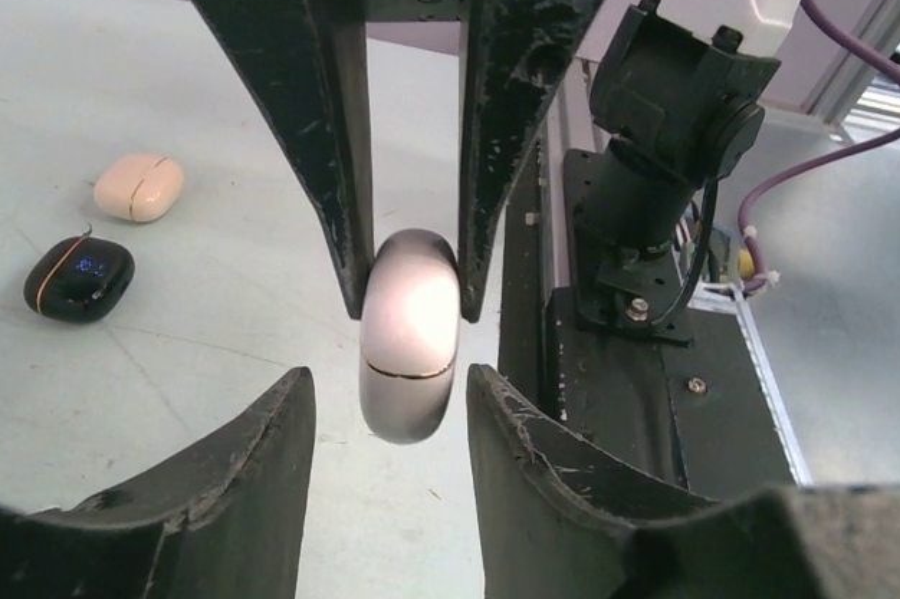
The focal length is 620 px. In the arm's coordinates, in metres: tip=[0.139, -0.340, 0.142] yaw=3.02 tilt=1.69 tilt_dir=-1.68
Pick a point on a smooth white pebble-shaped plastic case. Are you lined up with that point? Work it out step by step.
Smooth white pebble-shaped plastic case: pixel (410, 310)
Where the gripper would land if lowered straight down: (345, 595)
Error right in the picture: about 0.003 m
Error up in the picture: about 0.000 m
Picture right, in the arm's axes = (cos(yaw), sin(yaw)) = (cos(3.02), sin(3.02)) = (-0.993, 0.121)
Picture up, in the arm's axes = (-sin(yaw), cos(yaw)) = (-0.121, -0.993)
Move = error right * picture right + error up * picture up = 0.003 * (-0.993, 0.121) + 0.000 * (-0.121, -0.993) = (-0.003, 0.000) m
Target = tip + move = (0.139, -0.340) + (-0.003, 0.000) = (0.136, -0.340) m
Distance to move = sqrt((-0.003)^2 + 0.000^2) = 0.003 m
Lined up (within 0.02 m)? 0.003 < 0.02, so yes
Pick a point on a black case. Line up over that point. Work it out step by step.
Black case: pixel (75, 286)
Where the gripper would land if lowered straight down: (345, 595)
Error right in the picture: about -0.144 m
Error up in the picture: about 0.134 m
Picture right, in the arm's axes = (cos(yaw), sin(yaw)) = (cos(3.02), sin(3.02)) = (-0.993, 0.121)
Picture up, in the arm's axes = (-sin(yaw), cos(yaw)) = (-0.121, -0.993)
Move = error right * picture right + error up * picture up = -0.144 * (-0.993, 0.121) + 0.134 * (-0.121, -0.993) = (0.127, -0.150) m
Target = tip + move = (0.139, -0.340) + (0.127, -0.150) = (0.266, -0.490) m
Distance to move = sqrt(0.127^2 + (-0.150)^2) = 0.197 m
Lined up before the move (within 0.02 m)? 0.197 >= 0.02, so no
